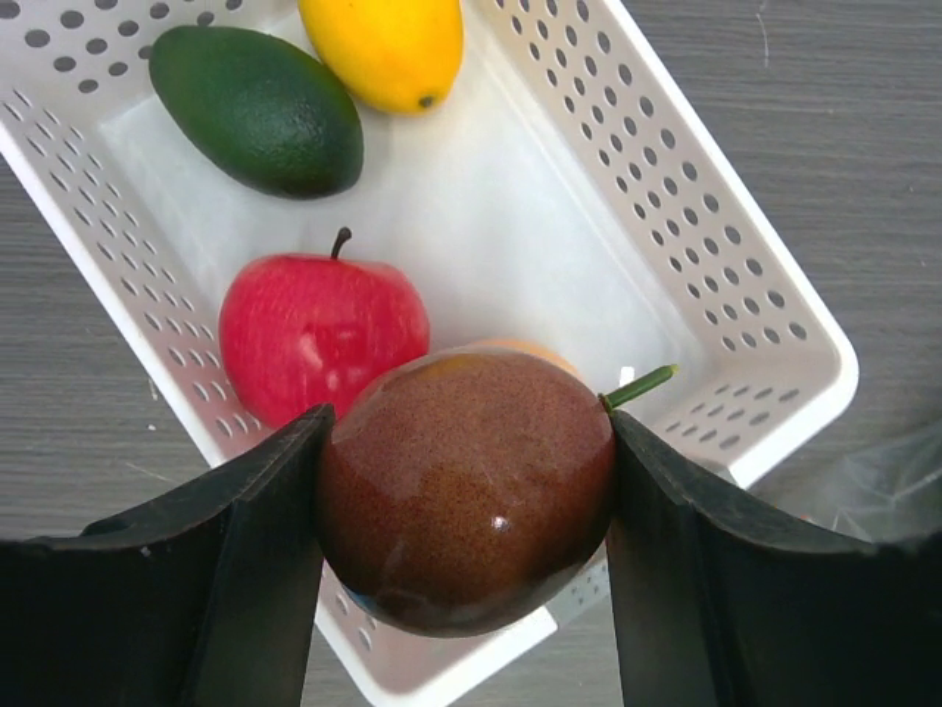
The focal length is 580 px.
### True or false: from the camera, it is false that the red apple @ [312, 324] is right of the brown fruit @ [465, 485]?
True.

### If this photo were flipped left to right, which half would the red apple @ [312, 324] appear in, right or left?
Right.

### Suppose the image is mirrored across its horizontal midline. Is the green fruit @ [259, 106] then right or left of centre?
Left.

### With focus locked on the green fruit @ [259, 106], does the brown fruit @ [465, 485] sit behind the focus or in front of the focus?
In front of the focus.

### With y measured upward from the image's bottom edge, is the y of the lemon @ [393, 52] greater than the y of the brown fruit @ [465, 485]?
Yes.

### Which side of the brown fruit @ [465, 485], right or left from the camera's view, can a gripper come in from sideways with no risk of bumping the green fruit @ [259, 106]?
Right.

